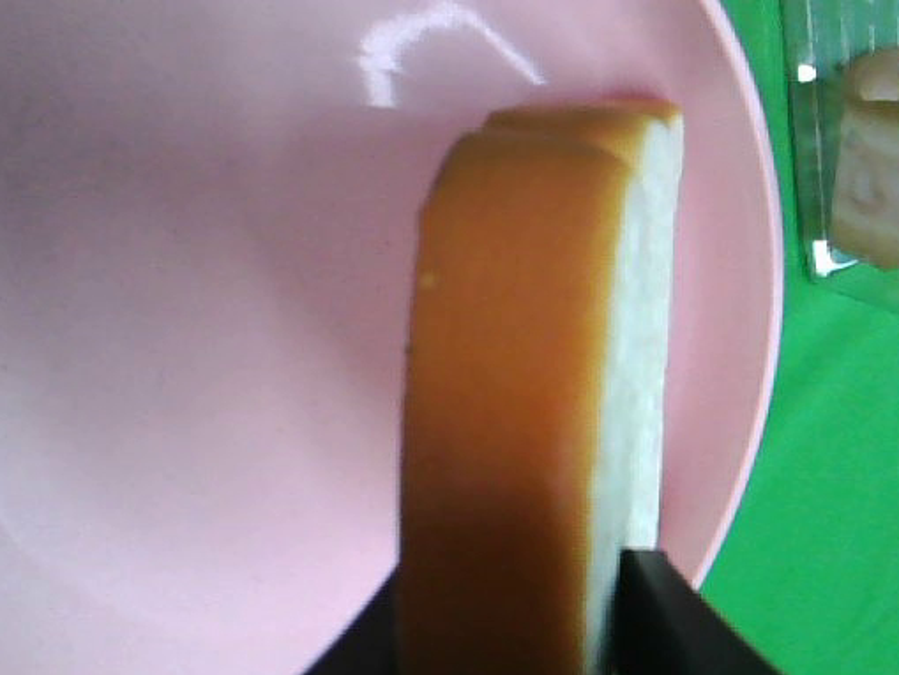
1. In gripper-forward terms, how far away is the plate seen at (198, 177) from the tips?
Roughly 5.3 cm.
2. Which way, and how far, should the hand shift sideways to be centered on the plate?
5.6 cm left.
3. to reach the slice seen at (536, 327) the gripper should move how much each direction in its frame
0.0 cm right, 5.1 cm up, 3.2 cm back.
